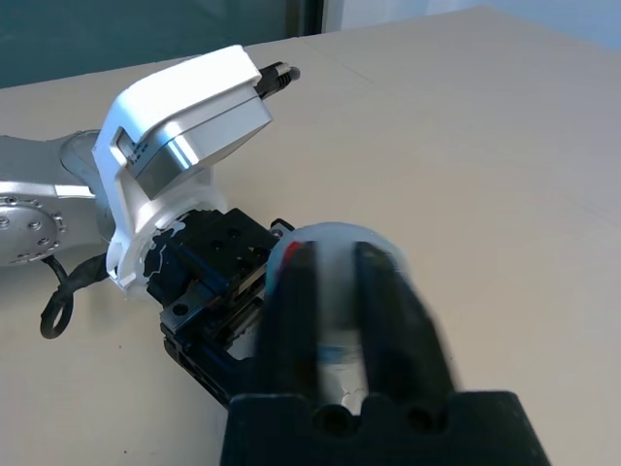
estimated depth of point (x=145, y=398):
26 centimetres
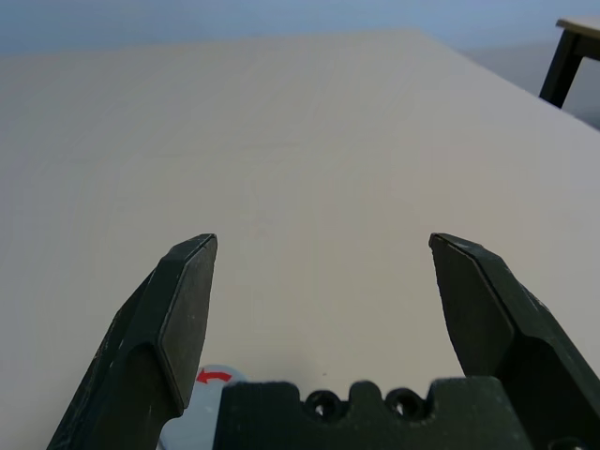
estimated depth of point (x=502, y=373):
8 centimetres
